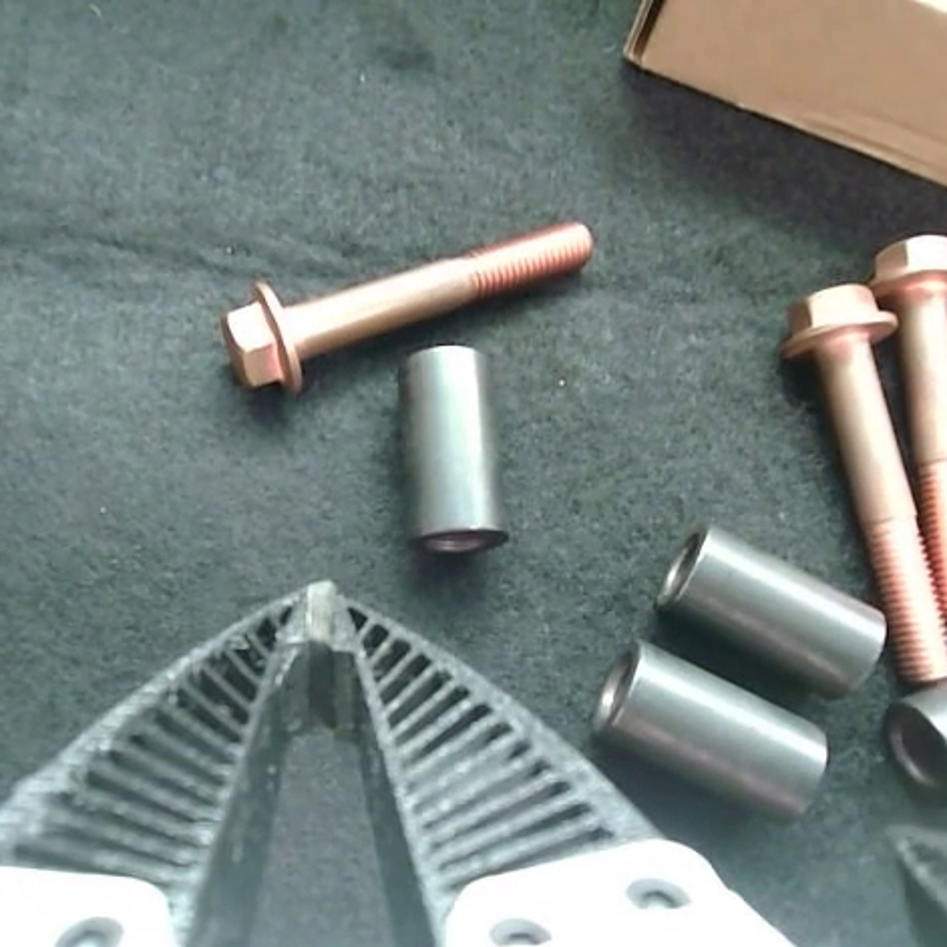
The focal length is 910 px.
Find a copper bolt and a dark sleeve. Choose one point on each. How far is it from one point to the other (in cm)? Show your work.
Copper bolt: pixel (403, 302), depth: about 16.2 cm
Dark sleeve: pixel (453, 447), depth: about 15.5 cm
Gap in the image plane: about 2.7 cm
Depth gap = 16.2 - 15.5 = 0.7 cm
Straight-line distance = sqrt(gap in the image plane^2 + depth gap^2) = sqrt(2.7^2 + 0.7^2) = 2.8 cm
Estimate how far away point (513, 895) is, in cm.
7.8
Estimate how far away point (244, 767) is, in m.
0.098
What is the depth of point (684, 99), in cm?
19.0
